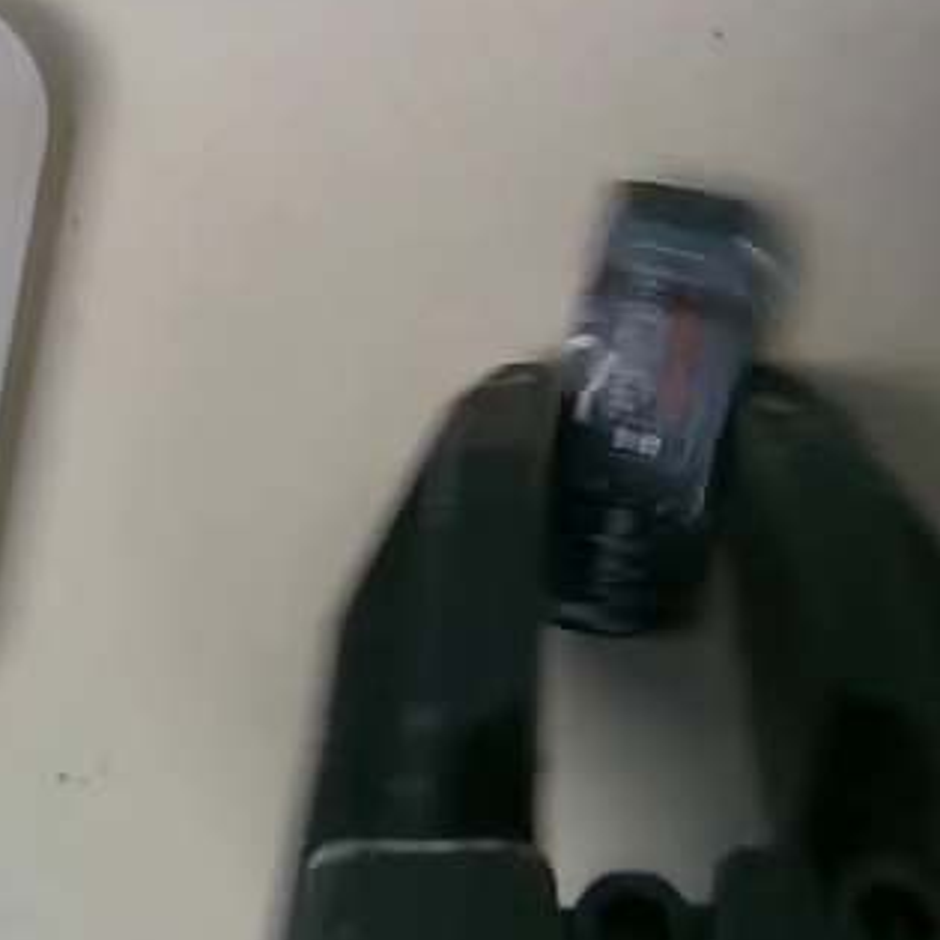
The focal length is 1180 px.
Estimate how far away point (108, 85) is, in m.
0.14
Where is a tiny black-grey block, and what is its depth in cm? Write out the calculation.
Pixel: (658, 344)
Endpoints: (585, 632), (702, 191)
Size in the image = sqrt((702 - 585)^2 + (632 - 191)^2) = 456 px
Actual size ≈ 4.4 cm
Depth = focal length * actual size / size in the image = 1180 * 4.4 / 456 = 11.4 cm
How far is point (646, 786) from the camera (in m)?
0.12
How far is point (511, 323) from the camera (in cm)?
12.9
